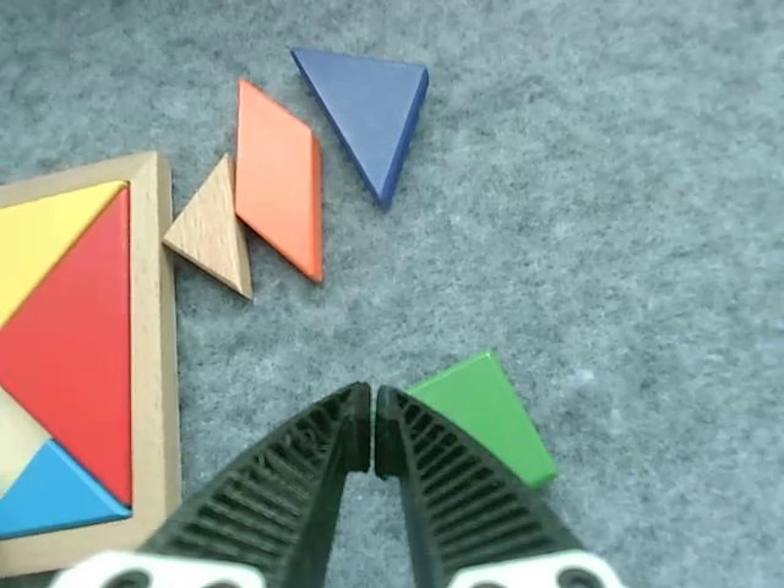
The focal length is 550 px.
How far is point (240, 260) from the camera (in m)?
0.16
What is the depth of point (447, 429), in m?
0.11
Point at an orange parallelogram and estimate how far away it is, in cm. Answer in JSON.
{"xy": [278, 179], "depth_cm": 16.8}
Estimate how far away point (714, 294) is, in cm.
14.7
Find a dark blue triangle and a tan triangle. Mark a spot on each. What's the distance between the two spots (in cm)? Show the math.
Dark blue triangle: pixel (368, 105), depth ≈ 16.9 cm
Tan triangle: pixel (214, 233), depth ≈ 16.6 cm
Difference across the image ≈ 6.0 cm
Depth difference = 16.9 − 16.6 = 0.3 cm
Straight-line distance = √(difference across the image² + depth difference²) = √(6.0² + 0.3²) = 6.0 cm
